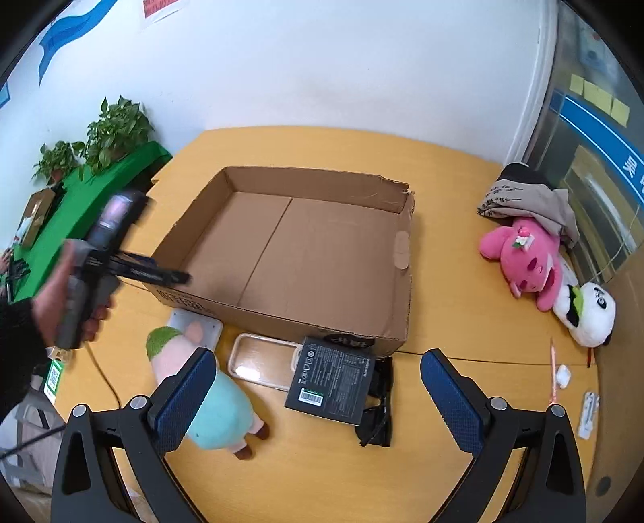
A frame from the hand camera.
[INFO] the point at column 178, row 239 z-depth (centimeters): 45
[INFO] farther item, the point at column 482, row 109 vs the point at column 224, row 262: point at column 482, row 109
[INFO] closer to camera (the point at column 382, row 327 vs the point at column 160, row 364): point at column 160, row 364
[INFO] Euclidean distance the point at column 482, row 109 to the point at column 164, row 264 (centimeters): 103
[INFO] depth of the point at column 164, row 264 (centimeters): 42
